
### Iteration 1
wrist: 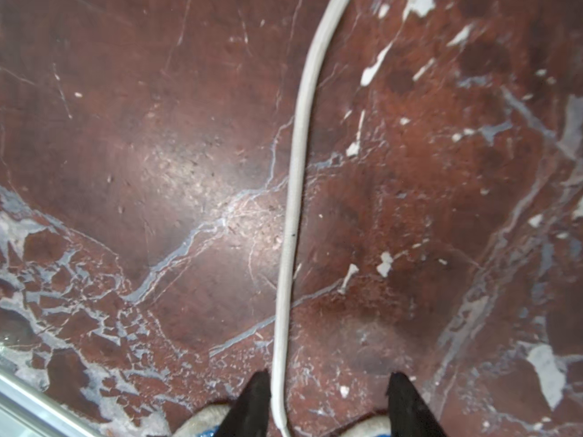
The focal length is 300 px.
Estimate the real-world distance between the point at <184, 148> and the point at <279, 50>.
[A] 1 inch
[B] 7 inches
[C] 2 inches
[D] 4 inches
C
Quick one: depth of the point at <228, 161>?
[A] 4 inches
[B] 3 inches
A
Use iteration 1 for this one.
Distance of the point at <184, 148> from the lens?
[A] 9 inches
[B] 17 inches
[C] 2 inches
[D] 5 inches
D

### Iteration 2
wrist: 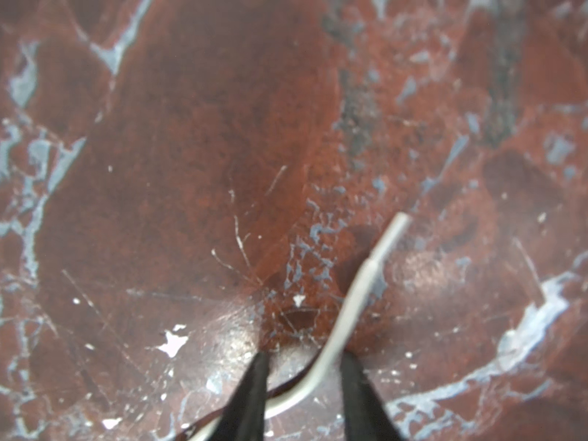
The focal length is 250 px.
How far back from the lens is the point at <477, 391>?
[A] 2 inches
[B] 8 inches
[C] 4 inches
C
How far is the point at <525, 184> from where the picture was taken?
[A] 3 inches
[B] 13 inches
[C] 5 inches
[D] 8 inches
A
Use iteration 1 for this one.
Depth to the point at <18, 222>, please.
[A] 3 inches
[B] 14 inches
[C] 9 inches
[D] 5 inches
D

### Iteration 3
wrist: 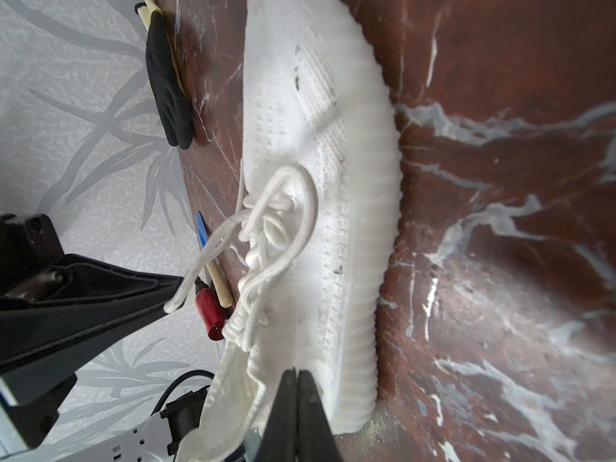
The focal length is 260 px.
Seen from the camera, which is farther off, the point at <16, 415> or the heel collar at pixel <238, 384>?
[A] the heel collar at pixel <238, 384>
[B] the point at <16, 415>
A
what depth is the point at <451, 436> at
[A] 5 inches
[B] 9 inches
A
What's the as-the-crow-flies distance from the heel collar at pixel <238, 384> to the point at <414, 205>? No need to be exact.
6 inches
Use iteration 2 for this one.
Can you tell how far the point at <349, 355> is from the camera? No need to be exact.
4 inches
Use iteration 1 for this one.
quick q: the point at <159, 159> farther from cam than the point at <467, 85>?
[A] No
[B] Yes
B
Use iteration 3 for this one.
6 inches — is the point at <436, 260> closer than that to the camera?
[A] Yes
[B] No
A
